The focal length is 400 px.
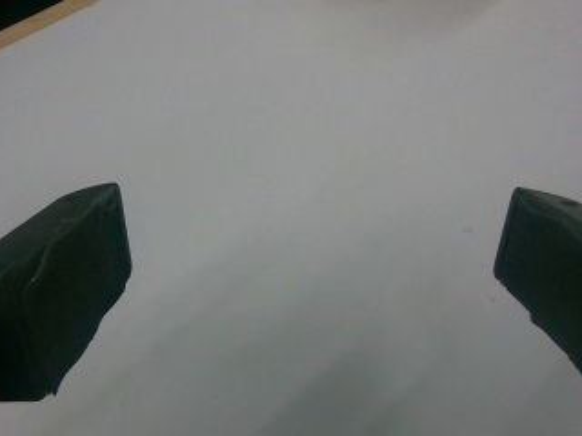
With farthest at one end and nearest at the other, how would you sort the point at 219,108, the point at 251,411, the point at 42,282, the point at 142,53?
the point at 142,53 → the point at 219,108 → the point at 251,411 → the point at 42,282

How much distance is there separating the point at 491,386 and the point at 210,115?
0.192m

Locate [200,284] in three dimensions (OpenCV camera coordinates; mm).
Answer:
(-38, 28, 166)

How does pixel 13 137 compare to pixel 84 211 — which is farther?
pixel 13 137

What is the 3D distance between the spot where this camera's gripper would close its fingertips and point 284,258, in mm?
59

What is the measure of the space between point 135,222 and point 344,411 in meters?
0.129

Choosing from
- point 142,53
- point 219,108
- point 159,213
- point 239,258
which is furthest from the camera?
point 142,53

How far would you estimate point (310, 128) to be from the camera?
0.698 feet

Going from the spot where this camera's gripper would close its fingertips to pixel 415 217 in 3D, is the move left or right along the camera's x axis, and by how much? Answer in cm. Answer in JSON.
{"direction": "right", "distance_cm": 4.5}

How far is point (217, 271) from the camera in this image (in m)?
0.169

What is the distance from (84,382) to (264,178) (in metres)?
0.116

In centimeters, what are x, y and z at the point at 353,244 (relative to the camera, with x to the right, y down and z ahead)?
(2.6, 1.1, 16.7)

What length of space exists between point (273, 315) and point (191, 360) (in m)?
0.035

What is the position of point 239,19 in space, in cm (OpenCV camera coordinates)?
(-3.9, -15.0, 29.6)

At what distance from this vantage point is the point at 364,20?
0.267 metres

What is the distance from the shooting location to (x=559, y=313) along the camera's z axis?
0.077 meters

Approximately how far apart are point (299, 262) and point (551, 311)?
100mm

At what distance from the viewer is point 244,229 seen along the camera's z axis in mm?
179

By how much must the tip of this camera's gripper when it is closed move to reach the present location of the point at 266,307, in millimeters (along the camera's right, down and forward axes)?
(-18, 33, 44)

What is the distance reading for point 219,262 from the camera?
171mm

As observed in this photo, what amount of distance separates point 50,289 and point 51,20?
0.400 metres

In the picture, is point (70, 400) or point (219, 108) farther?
point (219, 108)

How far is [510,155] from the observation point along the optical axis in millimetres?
181

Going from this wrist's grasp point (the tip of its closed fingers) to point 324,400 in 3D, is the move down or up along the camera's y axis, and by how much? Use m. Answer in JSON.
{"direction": "down", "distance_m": 0.060}

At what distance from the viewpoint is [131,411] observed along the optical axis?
0.460 feet

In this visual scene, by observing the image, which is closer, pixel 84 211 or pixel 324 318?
pixel 84 211

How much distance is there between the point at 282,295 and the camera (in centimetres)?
15.8
